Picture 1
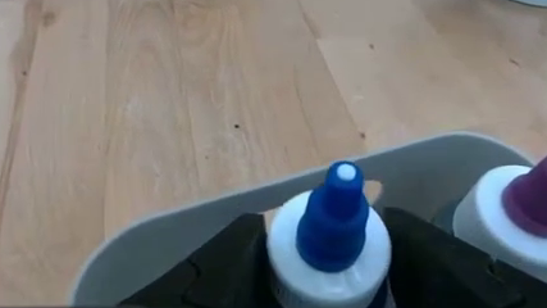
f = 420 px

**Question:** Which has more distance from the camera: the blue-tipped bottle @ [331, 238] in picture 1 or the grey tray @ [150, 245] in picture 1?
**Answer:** The grey tray.

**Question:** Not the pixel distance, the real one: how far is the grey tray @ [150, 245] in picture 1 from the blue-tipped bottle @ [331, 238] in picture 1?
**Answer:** 5 centimeters.

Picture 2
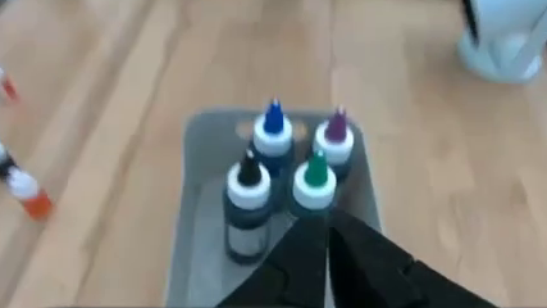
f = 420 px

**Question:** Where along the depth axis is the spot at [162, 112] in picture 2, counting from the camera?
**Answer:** 43 centimeters.

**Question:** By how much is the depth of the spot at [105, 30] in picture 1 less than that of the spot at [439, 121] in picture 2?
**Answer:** 16 centimeters.

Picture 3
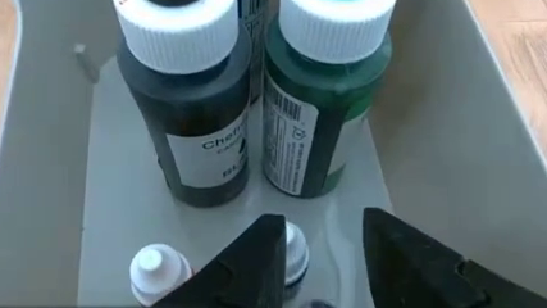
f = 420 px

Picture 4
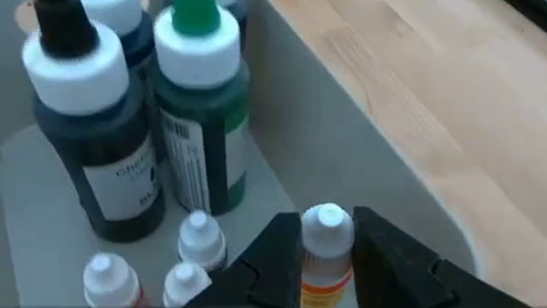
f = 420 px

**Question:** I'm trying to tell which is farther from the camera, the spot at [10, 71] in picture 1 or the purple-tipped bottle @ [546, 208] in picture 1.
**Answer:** The spot at [10, 71] in picture 1.

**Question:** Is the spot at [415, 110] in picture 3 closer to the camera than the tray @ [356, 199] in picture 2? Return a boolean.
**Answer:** True

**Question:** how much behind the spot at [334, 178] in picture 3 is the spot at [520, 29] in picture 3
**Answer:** 6 centimeters.

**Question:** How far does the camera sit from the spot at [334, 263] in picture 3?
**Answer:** 15 centimeters.

